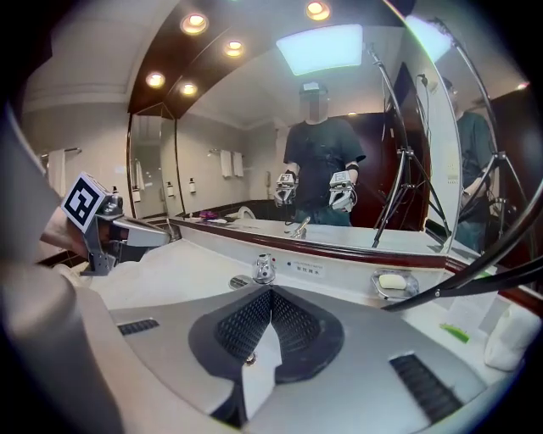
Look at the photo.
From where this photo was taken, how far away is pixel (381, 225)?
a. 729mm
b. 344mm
b. 344mm
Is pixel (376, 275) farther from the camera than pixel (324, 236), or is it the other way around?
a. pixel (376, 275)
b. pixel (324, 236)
b. pixel (324, 236)
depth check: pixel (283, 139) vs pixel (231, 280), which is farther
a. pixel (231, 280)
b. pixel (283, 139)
b. pixel (283, 139)
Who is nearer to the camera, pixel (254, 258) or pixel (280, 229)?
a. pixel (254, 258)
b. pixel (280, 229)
a. pixel (254, 258)
